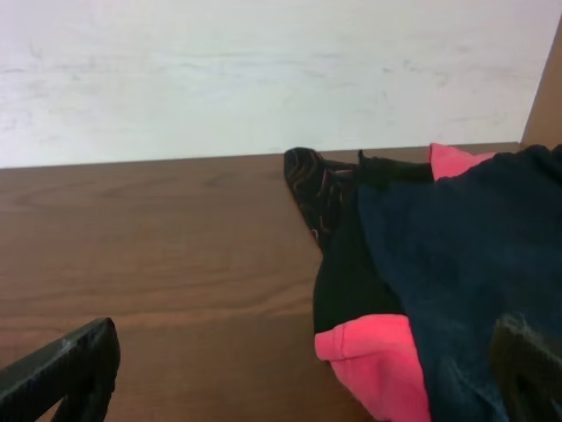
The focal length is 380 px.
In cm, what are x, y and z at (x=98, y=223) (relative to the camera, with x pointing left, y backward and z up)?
(20.9, -44.8, -1.4)

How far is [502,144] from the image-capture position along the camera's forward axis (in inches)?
26.79

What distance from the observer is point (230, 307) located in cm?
33.3

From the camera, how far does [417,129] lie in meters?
0.652

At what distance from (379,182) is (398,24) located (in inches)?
10.30

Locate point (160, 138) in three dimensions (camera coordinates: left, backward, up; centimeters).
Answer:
(18.2, -59.0, 11.0)

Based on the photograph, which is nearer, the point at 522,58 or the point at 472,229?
the point at 472,229

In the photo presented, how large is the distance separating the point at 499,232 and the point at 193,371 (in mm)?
311

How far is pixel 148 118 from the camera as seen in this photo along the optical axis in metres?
0.572

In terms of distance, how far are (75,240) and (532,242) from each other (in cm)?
46.9

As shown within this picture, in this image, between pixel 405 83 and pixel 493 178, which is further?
pixel 405 83

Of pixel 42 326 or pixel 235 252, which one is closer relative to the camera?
pixel 42 326

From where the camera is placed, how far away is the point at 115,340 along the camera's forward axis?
0.320 ft

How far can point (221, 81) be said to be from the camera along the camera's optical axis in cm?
56.3

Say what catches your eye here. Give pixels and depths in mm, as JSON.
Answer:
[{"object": "dark navy garment", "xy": [515, 270], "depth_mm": 326}]

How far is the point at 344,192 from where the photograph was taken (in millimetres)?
480

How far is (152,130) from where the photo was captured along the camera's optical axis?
22.91 inches

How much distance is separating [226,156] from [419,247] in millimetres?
352
